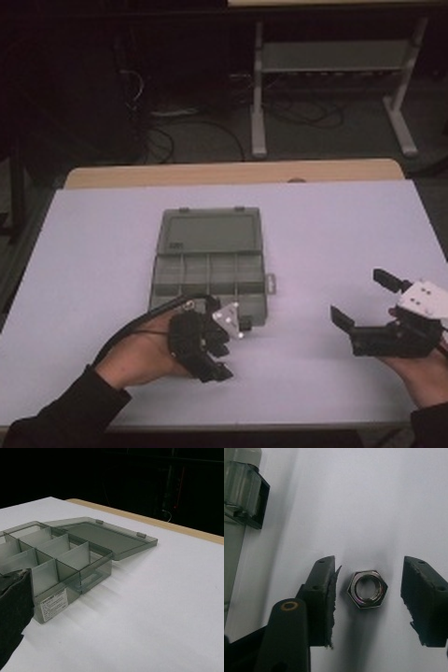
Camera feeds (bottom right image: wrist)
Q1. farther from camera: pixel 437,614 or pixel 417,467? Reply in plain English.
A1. Pixel 417,467 is the farther one.

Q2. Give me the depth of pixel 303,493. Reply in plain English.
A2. I'd estimate 12.5 cm.

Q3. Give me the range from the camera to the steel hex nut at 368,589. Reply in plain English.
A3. 11.8 cm or so.

